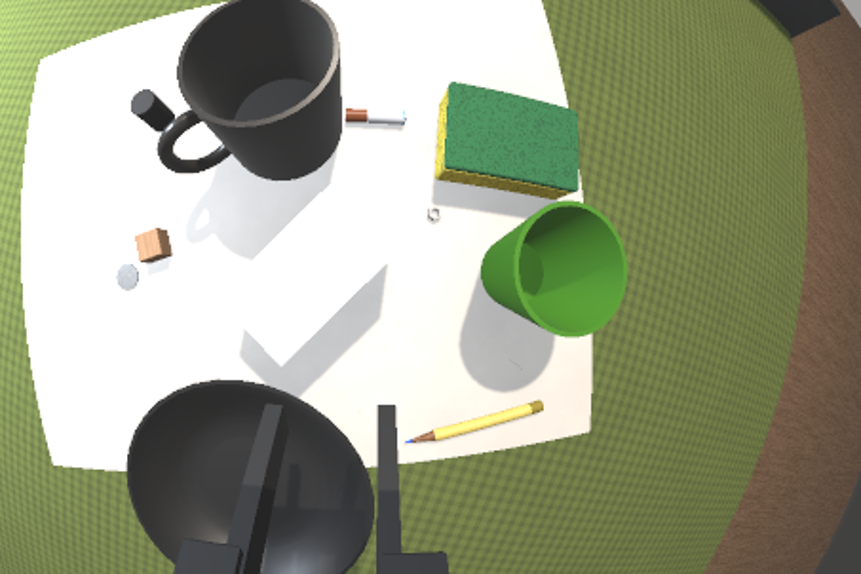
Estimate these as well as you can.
sideways and up-down fingertip shift to the block at 308,272: Left: 0.8 inches; up: 0.6 inches
tool tip to the coin along axis: 5.8 inches
end effector approach offset of the mug at 259,80: 8.3 inches
forward distance from the jaw tips along the approach axis to the cup at 559,268: 5.9 inches
side offset from the jaws to the battery: Right: 0.6 inches
the bowl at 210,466 forward distance from tips along the approach axis: 3.2 inches
distance, fingertips to the pen: 7.3 inches
offset from gripper axis to the mug at 259,80: Left: 2.9 inches; up: 4.8 inches
